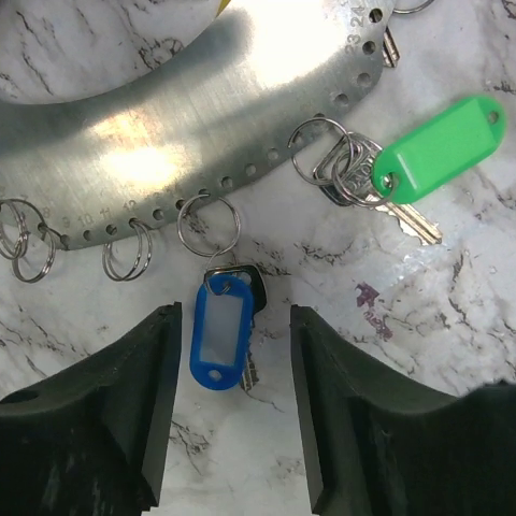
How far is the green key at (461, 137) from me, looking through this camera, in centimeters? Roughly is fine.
14 cm.
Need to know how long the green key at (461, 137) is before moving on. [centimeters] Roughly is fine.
5 cm.
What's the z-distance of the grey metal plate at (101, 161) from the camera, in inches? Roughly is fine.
6 in.
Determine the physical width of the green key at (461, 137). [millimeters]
21 mm.
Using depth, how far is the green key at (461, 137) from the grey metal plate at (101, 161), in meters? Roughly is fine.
0.13 m.
